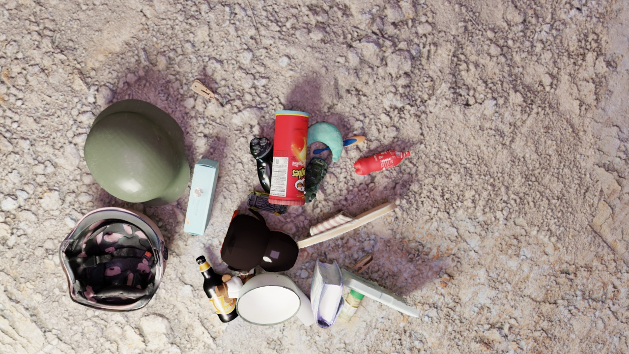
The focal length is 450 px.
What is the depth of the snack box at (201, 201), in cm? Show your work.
Edges: (208, 158), (194, 234)
Real span ≈ 18.7 cm
Span in the image = √((208 − 194)² + (234 − 158)²) = 77 px
Distance = focal length × real span ÷ span in the image = 450 × 18.7 ÷ 77 = 109.3 cm
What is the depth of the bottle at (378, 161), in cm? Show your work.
Edges: (354, 168), (410, 152)
Real span ≈ 14.3 cm
Span in the image = √((410 − 354)² + (168 − 152)²) = 58 px
Distance = focal length × real span ÷ span in the image = 450 × 14.3 ÷ 58 = 110.9 cm
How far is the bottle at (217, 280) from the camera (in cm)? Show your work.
Edges: (203, 255), (228, 321)
Real span ≈ 18.2 cm
Span in the image = √((228 − 203)² + (321 − 255)²) = 71 px
Distance = focal length × real span ÷ span in the image = 450 × 18.2 ÷ 71 = 115.4 cm
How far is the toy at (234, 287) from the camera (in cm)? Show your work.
Edges: (253, 268), (227, 302)
Real span ≈ 10.8 cm
Span in the image = √((253 − 227)² + (302 − 268)²) = 43 px
Distance = focal length × real span ÷ span in the image = 450 × 10.8 ÷ 43 = 113.0 cm
